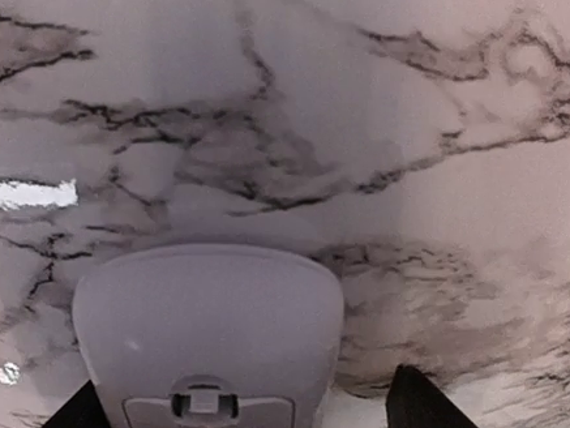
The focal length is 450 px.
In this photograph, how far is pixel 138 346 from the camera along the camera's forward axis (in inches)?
2.60

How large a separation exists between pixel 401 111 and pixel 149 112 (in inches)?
1.51

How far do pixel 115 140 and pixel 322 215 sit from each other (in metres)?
0.036

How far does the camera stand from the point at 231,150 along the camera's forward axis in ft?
0.221

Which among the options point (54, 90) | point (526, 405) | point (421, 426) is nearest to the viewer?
point (54, 90)

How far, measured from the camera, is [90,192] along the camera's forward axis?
0.223 feet

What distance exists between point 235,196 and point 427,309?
48mm

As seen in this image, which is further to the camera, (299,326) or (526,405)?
(526,405)

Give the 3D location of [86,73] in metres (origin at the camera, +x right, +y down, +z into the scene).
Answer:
(-0.029, -0.020, 0.058)

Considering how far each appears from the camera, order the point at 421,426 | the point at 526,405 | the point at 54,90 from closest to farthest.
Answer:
the point at 54,90
the point at 421,426
the point at 526,405

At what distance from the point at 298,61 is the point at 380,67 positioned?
1.2 cm

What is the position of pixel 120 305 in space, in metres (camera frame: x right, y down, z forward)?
(-0.025, 0.015, 0.066)

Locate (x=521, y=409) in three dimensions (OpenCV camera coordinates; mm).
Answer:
(74, 62, 119)

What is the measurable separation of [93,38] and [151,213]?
2.9 cm

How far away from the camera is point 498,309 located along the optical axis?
3.67 inches

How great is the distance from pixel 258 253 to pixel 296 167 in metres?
0.015

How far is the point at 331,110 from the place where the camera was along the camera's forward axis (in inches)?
2.59

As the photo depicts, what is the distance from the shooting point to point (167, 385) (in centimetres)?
6.7

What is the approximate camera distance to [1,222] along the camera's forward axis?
0.069m

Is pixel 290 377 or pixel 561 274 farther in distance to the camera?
pixel 561 274

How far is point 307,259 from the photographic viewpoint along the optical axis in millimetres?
74

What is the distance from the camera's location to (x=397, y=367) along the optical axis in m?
0.097

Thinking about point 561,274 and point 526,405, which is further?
point 526,405
